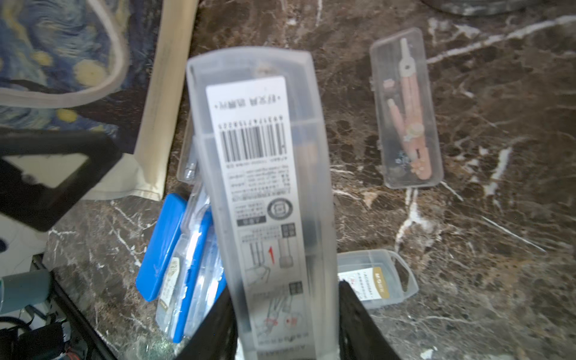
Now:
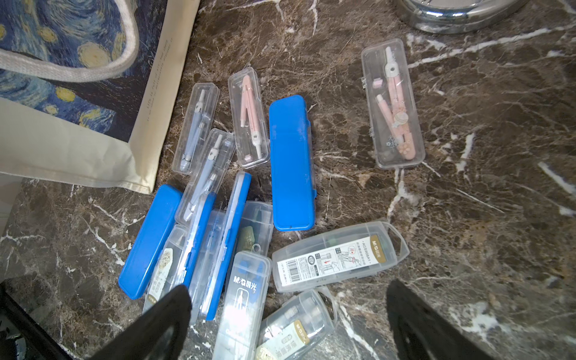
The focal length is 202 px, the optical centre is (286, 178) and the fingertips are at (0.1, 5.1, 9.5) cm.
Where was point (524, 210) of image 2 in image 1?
[573, 251]
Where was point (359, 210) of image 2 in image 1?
[364, 233]
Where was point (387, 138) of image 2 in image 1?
[397, 153]
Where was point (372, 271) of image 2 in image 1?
[375, 305]
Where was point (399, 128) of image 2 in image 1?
[412, 142]
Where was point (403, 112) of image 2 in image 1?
[418, 121]
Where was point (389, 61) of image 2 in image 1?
[403, 56]
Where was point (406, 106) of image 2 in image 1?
[422, 114]
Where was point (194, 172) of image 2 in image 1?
[197, 182]
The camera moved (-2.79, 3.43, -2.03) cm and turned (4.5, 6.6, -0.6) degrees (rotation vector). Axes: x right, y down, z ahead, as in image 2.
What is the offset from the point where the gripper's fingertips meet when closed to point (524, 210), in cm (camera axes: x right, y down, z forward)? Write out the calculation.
Match in image 1: (573, 251)
Lens distortion: small
Without the rotation = (573, 251) rotated by (-4.5, -6.6, 0.6) degrees = (518, 260)
Parallax in y = 260 - 210 = 50 px
Pixels from centre = 260 - 178 = 82 px
Depth = (focal length × move down - pixels from centre × move ahead) / parallax = (202 × 3.43 - 82 × (-2.03)) / 50 = (692.86 - (-166.46)) / 50 = 859.32 / 50 = 17.2 cm
Right of the camera ≈ 20.4 cm
Down from the camera ≈ 2.6 cm
From the fingertips = (right, down, depth) - fingertips = (20.4, 2.6, 17.2) - (0.1, 5.1, 9.5) = (20.3, -2.5, 7.7) cm
Between the fingers? no
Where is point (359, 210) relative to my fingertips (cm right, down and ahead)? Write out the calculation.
Match in image 1: (364, 233)
Lens distortion: small
Without the rotation = (364, 233) rotated by (-4.5, -6.6, 0.6) degrees = (339, 249)
Parallax in y = 249 - 210 = 39 px
Pixels from centre = 249 - 178 = 71 px
Depth = (focal length × move down - pixels from centre × move ahead) / parallax = (202 × 3.43 - 71 × (-2.03)) / 39 = (692.86 - (-144.13)) / 39 = 836.99 / 39 = 21.5 cm
Right of the camera ≈ 7.8 cm
Down from the camera ≈ 3.2 cm
From the fingertips = (right, down, depth) - fingertips = (7.8, 3.2, 21.5) - (0.1, 5.1, 9.5) = (7.7, -1.9, 12.0) cm
Between the fingers? no
